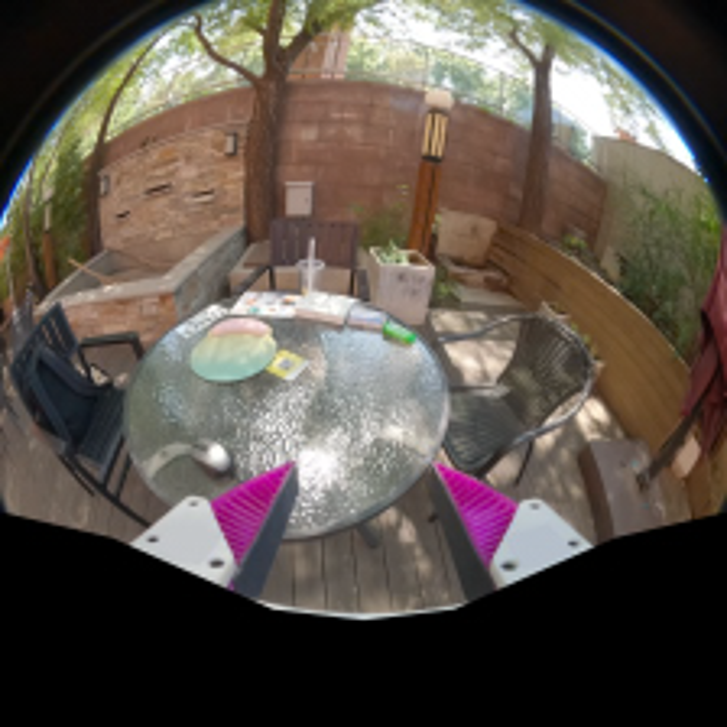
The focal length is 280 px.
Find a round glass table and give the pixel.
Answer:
(309, 439)

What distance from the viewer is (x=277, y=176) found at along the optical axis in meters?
2.90

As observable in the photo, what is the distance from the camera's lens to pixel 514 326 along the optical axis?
2.57 metres

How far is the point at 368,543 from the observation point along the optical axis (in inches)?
37.28

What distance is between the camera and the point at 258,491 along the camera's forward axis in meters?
0.12

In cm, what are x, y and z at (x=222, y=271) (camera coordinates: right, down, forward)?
(-141.4, -91.3, 248.0)

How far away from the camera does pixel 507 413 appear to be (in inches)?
42.29

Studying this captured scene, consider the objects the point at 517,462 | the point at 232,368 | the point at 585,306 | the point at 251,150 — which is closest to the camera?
the point at 232,368

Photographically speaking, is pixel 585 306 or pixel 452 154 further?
pixel 452 154

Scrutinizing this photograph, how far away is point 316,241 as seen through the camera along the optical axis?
144.6 cm

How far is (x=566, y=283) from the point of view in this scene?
2.23 metres

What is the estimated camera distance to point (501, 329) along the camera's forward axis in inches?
97.19

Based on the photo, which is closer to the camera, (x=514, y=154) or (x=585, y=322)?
(x=585, y=322)

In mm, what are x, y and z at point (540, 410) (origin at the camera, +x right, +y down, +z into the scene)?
(709, 193, 972)

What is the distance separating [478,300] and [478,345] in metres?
0.98

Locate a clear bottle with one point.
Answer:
[313, 274]

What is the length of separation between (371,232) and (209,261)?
6.494 feet

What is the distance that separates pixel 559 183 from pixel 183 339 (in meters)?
4.99

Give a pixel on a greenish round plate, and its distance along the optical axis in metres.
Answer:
(232,348), 0.668 metres

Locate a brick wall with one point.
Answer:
(309, 163)

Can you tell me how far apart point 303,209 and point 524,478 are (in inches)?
137.17

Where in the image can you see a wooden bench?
[611, 326]
